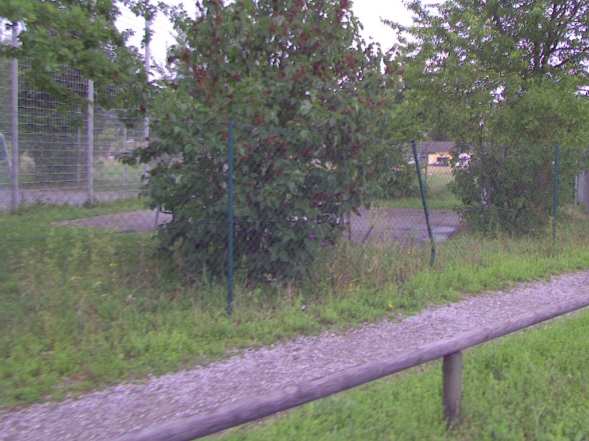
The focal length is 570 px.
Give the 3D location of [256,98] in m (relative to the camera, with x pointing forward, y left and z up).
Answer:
(6.43, 0.44, 1.34)

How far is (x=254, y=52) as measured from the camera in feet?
25.8

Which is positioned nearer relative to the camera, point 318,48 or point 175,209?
point 175,209

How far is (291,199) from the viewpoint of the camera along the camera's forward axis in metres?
6.10

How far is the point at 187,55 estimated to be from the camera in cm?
732

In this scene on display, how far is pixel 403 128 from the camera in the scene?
790 inches

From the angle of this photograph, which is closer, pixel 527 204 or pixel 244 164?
pixel 244 164

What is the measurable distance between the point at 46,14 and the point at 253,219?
3329 millimetres

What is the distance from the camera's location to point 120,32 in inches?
377

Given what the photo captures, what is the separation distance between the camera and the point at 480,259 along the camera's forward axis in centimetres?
765

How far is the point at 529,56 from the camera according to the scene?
1391 cm

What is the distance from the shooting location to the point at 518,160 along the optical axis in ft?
38.4

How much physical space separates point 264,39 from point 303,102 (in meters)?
1.53

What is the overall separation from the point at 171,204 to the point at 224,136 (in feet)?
5.26

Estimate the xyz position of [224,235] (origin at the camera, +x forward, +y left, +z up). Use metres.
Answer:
(6.51, 0.78, -0.15)

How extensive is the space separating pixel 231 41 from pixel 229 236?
253 centimetres

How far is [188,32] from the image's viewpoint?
21.2 feet

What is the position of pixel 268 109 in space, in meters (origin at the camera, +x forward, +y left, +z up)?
(5.86, 0.27, 1.12)

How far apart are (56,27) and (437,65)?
9358 mm

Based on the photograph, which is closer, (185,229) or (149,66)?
(185,229)

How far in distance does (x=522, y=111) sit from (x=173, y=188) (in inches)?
279

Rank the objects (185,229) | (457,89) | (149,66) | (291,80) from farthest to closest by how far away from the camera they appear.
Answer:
1. (457,89)
2. (149,66)
3. (185,229)
4. (291,80)

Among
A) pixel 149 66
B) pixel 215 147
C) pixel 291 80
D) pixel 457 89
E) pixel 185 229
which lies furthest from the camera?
pixel 457 89
